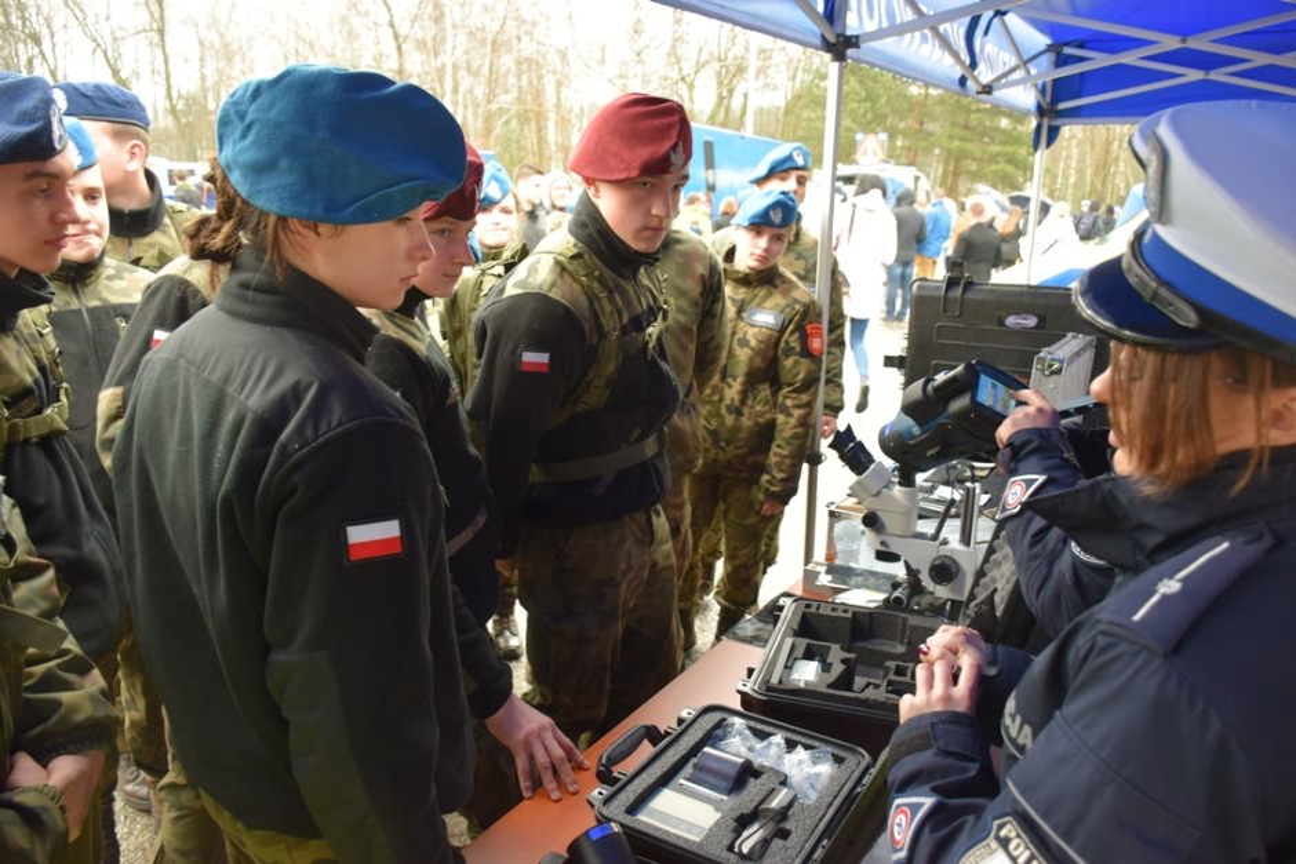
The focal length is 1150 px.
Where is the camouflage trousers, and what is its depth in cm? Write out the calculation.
Location: (597, 619)
Edges: (586, 735), (608, 522)
Size in the image = √((608 − 586)² + (735 − 522)²) = 214 px
Real size ≈ 37.9 cm
Distance = focal length × real size ÷ size in the image = 1150 × 37.9 ÷ 214 = 203.7 cm
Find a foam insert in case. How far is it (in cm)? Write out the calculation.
Location: (838, 670)
Edges: (739, 692), (943, 620)
Size in the image = √((943 − 739)² + (692 − 620)²) = 216 px
Real size ≈ 30.8 cm
Distance = focal length × real size ÷ size in the image = 1150 × 30.8 ÷ 216 = 164.0 cm
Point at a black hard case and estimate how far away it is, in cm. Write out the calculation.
Location: (990, 327)
Edges: (910, 330), (1089, 324)
Size in the image = √((1089 − 910)² + (330 − 324)²) = 179 px
Real size ≈ 38.8 cm
Distance = focal length × real size ÷ size in the image = 1150 × 38.8 ÷ 179 = 249.3 cm
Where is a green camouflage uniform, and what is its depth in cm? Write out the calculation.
Location: (582, 470)
Edges: (578, 201), (603, 731)
Size in the image = √((603 − 578)² + (731 − 201)²) = 531 px
Real size ≈ 92.5 cm
Distance = focal length × real size ÷ size in the image = 1150 × 92.5 ÷ 531 = 200.3 cm
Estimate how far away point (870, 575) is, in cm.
213.0
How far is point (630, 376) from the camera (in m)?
2.013
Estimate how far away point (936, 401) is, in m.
1.757
